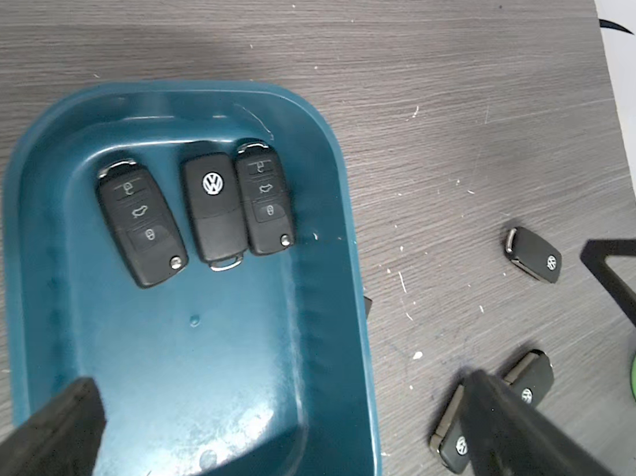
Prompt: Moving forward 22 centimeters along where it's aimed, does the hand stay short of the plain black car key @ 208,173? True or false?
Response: false

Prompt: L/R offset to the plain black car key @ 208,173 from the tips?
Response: left: 4.0 centimeters

